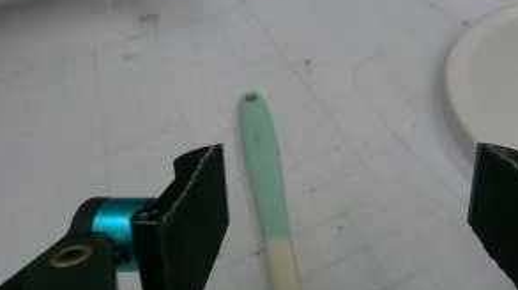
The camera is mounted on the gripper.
the green handle located at column 255, row 122 - width = 0.017m.
estimated depth of the green handle located at column 255, row 122 = 0.220m.
